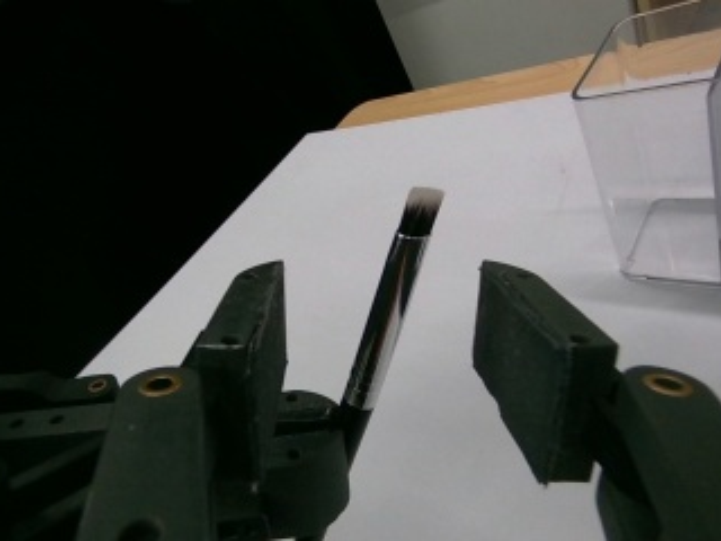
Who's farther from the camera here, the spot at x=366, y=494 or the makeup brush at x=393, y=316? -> the spot at x=366, y=494
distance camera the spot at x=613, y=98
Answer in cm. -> approx. 17.5 centimetres
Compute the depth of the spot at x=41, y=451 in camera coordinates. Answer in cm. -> approx. 11.9 centimetres
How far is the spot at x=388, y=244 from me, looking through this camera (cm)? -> approx. 36.0 centimetres
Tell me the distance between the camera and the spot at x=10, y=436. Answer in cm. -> approx. 11.6 centimetres
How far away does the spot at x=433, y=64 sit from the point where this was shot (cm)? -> approx. 162.0 centimetres
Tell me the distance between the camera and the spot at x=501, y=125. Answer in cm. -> approx. 40.0 centimetres
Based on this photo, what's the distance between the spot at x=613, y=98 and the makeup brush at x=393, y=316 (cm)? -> approx. 13.4 centimetres
